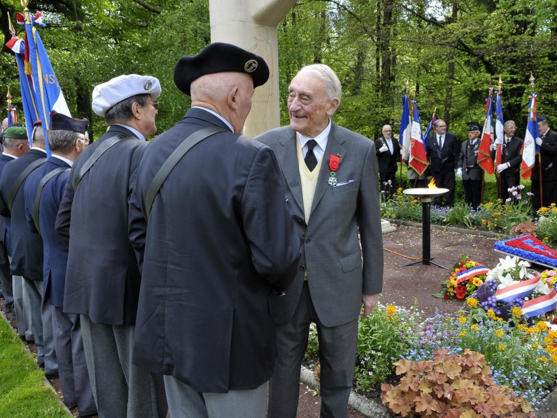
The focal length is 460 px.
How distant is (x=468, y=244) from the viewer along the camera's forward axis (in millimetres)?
7753

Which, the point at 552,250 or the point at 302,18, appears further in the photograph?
the point at 302,18

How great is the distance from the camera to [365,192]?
8.03 ft

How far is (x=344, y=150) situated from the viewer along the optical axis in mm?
2443

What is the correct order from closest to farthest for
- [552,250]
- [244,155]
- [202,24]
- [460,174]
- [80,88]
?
[244,155], [552,250], [460,174], [202,24], [80,88]

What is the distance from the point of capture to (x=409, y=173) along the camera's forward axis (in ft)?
35.7

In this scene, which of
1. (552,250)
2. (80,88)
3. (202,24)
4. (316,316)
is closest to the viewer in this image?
(316,316)

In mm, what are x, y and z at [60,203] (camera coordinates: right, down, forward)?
(-1448, -36, 3069)

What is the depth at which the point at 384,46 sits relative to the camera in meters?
16.7

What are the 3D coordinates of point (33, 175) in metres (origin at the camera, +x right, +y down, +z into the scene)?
(-1.84, -0.26, 3.48)

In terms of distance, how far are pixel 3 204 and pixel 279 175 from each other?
3.72m

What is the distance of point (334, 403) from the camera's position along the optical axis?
2511 millimetres

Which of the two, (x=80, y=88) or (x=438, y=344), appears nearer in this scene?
(x=438, y=344)

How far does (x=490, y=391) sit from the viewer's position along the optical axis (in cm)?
273

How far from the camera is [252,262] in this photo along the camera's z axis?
5.83 feet

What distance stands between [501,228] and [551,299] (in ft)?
14.2

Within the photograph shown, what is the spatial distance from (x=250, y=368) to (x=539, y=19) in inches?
528

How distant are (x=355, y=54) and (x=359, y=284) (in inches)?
658

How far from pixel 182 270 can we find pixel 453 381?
198 cm

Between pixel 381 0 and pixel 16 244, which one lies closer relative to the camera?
pixel 16 244

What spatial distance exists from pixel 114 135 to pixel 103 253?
0.67m

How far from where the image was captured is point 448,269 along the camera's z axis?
6429mm

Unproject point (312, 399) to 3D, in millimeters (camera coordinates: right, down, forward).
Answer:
(253, 1422, 3407)
